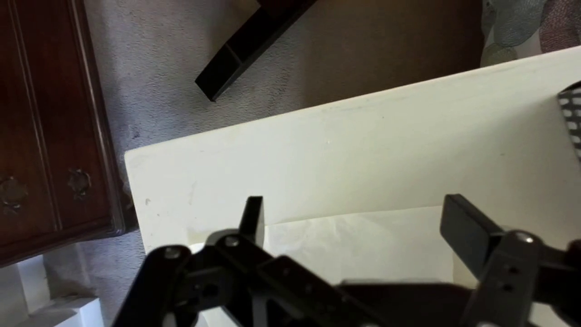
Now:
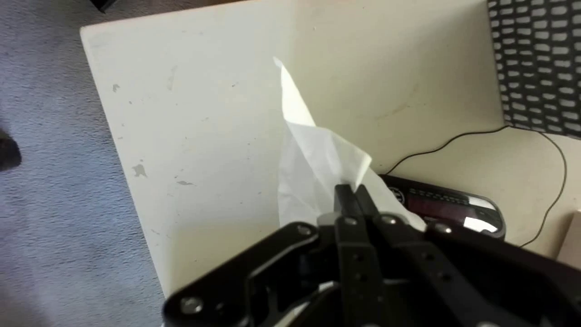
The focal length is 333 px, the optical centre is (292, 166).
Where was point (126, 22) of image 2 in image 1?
[156, 146]
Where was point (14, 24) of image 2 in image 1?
[155, 115]
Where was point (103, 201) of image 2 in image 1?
hidden
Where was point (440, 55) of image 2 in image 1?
[489, 158]
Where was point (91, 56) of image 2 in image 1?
[131, 175]
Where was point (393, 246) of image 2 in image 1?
on the gripper
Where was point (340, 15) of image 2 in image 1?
[352, 123]
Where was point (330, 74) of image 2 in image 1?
[346, 184]
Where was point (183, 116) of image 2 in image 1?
[202, 227]
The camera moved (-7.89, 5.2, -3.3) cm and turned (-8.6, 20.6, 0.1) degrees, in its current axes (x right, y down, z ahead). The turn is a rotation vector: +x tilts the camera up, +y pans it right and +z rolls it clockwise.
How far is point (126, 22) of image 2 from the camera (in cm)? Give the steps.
Same point in image 1: (156, 146)
Lens distortion: small
Without the rotation = (156, 146) rotated by (8.6, -20.6, -0.1) degrees = (-23, 83)
Parallax in x = -23 − 126 = -149 px
Pixels from centre = -23 − 292 = -315 px
Depth = (focal length × move right − pixels from centre × move ahead) / parallax = (333 × (-7.89) − (-315) × (-3.3)) / (-149) = (-2627.37 − 1039.5) / (-149) = -3666.87 / (-149) = 24.6 cm
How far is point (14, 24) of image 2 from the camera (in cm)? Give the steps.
Same point in image 1: (155, 115)
Lens distortion: small
Without the rotation = (155, 115) rotated by (8.6, -20.6, -0.1) degrees = (-29, 41)
Parallax in x = -29 − 14 = -43 px
Pixels from centre = -29 − 292 = -321 px
Depth = (focal length × move right − pixels from centre × move ahead) / parallax = (333 × (-7.89) − (-321) × (-3.3)) / (-43) = (-2627.37 − 1059.3) / (-43) = -3686.67 / (-43) = 85.7 cm
